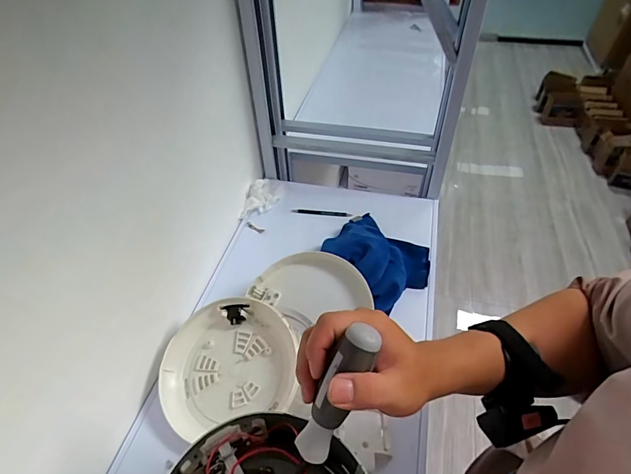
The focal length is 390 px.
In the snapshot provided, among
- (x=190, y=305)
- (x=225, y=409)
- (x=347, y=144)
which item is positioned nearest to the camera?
(x=225, y=409)

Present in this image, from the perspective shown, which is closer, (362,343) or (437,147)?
(362,343)

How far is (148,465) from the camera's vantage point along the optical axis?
529 mm

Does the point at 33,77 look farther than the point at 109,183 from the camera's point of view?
No

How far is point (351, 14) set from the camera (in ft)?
6.477

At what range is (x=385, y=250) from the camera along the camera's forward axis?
27.19 inches

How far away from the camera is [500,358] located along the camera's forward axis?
0.357 m

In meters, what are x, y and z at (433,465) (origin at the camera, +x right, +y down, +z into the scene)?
(0.428, 0.826, 1.420)

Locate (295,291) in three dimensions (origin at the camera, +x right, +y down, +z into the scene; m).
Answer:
(-0.034, 0.094, 0.677)

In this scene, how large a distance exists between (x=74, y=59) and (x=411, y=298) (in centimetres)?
68.7

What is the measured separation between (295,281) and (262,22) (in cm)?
48.3

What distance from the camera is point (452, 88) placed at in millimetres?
719

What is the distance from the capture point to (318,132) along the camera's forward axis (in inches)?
36.35

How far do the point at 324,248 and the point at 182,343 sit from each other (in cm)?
30.2

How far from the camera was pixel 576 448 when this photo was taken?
0.278 meters

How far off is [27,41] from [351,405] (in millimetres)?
696

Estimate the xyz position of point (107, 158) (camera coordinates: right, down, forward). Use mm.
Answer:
(-376, -142, 710)

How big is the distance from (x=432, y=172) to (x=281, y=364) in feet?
1.765

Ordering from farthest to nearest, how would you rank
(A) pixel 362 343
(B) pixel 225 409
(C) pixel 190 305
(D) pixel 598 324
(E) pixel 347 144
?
(E) pixel 347 144 → (C) pixel 190 305 → (B) pixel 225 409 → (D) pixel 598 324 → (A) pixel 362 343

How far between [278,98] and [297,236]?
307mm

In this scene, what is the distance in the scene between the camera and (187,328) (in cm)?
61.4

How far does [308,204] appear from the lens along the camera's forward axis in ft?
2.972

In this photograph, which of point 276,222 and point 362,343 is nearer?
point 362,343
